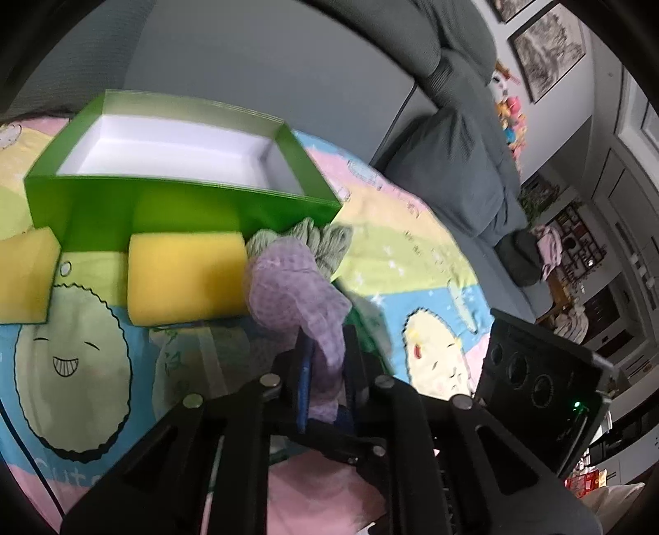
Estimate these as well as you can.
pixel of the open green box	x=181, y=194
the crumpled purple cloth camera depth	11.7cm
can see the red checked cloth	false
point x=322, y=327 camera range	10.8cm
